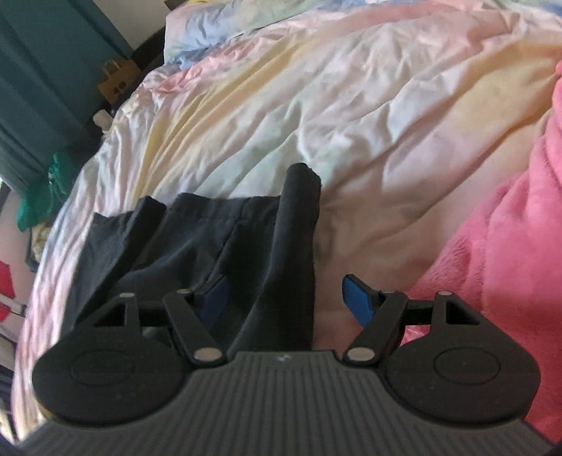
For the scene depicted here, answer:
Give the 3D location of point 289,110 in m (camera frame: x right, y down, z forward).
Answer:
(0.004, -0.135, 0.302)

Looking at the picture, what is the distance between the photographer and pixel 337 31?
12.93 inches

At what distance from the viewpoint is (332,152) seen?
231 millimetres

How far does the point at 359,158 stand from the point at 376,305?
0.497 feet

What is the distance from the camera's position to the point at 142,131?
505 millimetres

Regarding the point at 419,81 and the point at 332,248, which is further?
the point at 419,81

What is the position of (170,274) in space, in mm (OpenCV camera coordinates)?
(-99, 47, 206)

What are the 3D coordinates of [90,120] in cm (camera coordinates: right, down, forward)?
(-127.6, -65.2, 126.2)

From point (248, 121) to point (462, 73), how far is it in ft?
0.891

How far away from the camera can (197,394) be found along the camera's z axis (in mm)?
42

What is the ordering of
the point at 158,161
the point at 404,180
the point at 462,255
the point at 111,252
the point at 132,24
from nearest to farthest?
the point at 462,255
the point at 404,180
the point at 111,252
the point at 158,161
the point at 132,24

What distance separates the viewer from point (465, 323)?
0.216 ft

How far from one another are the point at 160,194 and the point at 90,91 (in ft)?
5.416

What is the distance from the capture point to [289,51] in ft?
1.219

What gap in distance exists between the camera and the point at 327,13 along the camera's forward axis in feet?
1.325

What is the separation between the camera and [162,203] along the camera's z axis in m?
0.309

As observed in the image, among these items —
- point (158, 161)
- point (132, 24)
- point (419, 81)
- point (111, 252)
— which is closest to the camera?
point (419, 81)

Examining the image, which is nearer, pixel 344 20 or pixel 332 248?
pixel 332 248

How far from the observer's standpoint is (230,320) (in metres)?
0.172

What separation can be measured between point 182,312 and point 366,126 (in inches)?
8.85

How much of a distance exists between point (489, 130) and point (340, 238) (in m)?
0.166

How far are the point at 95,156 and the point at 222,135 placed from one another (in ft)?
1.627
